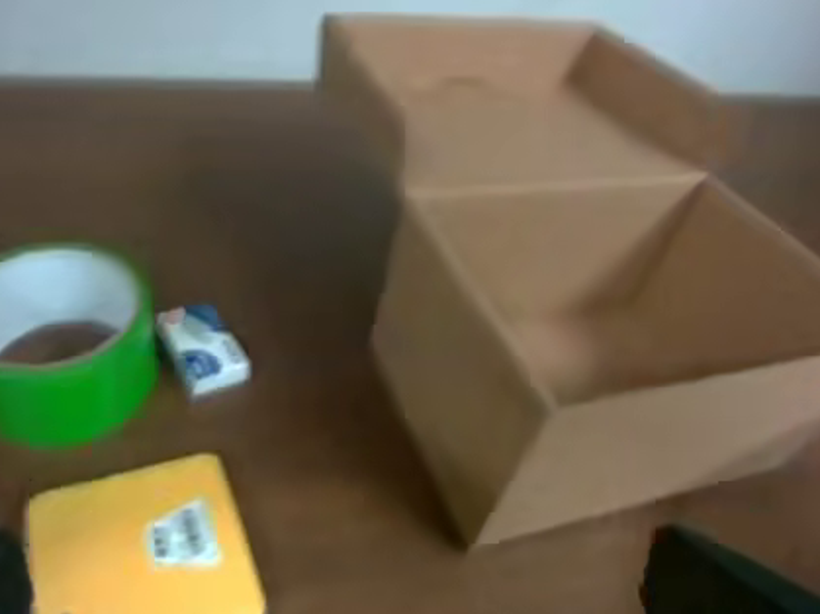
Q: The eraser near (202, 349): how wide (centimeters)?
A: 3.4
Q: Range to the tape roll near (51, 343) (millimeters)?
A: 336
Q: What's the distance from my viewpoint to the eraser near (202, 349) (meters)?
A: 0.327
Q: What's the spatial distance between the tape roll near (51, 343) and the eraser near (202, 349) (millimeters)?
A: 83
